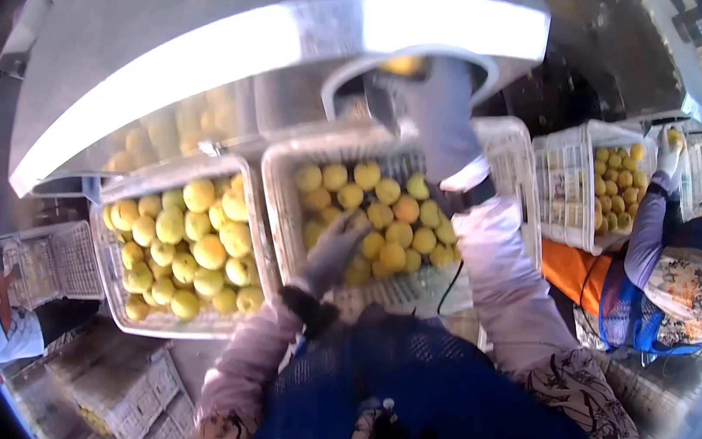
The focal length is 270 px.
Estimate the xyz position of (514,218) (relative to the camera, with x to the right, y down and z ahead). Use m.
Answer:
(0.195, 0.001, 0.278)

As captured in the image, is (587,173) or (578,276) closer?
(587,173)

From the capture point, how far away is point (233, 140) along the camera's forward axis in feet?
1.354

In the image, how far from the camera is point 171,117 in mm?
474

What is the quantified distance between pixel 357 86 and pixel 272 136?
6.96 inches

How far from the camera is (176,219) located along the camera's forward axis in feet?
1.609

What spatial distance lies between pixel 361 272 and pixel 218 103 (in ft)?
1.712

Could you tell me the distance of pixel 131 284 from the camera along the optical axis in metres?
0.482

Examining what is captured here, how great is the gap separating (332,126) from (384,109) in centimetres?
10.9

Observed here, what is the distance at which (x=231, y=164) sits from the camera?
17.88 inches

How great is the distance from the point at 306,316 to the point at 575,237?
693 millimetres

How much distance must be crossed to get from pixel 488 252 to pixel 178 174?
557 mm

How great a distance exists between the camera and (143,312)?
1.740 ft

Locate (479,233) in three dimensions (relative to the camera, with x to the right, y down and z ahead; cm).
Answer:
(14.6, 1.7, 28.1)

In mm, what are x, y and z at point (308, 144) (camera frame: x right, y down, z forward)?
(-76, -130, 450)

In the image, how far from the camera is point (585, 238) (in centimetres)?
49.2

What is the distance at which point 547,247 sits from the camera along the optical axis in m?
0.655

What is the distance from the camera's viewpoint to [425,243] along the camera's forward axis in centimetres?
69.8

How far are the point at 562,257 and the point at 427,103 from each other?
66.7cm
